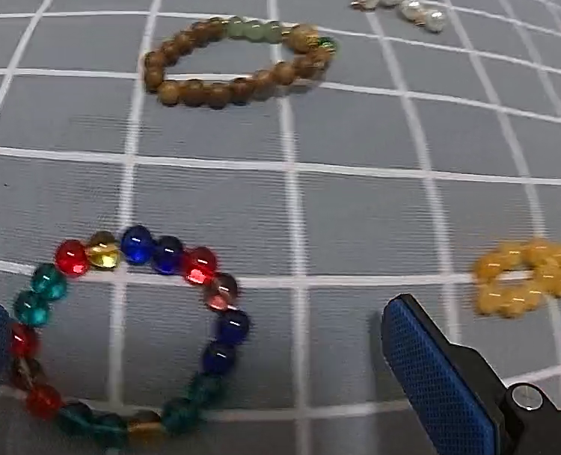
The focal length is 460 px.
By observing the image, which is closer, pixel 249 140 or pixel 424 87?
pixel 249 140

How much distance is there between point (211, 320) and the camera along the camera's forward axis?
4.81 inches

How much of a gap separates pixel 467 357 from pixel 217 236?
76mm

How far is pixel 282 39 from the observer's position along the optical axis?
0.567 ft

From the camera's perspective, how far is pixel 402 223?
0.483 ft

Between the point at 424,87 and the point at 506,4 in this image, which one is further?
the point at 506,4

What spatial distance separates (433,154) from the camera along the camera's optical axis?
0.163 m

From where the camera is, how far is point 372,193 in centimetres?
14.9

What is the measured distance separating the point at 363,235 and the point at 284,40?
0.085 m

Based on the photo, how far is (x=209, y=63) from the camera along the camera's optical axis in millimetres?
161

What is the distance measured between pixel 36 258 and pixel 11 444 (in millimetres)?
54

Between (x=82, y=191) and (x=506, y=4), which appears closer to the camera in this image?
(x=82, y=191)

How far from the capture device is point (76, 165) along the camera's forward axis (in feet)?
0.428

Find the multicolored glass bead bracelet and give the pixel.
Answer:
(125, 332)

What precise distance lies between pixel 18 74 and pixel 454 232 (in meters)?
0.165

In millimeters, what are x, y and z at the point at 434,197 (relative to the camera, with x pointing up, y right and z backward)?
(9, 54, -154)

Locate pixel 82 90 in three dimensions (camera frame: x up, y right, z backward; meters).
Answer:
(0.047, -0.068, -0.143)

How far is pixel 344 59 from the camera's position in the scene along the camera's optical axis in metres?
0.177
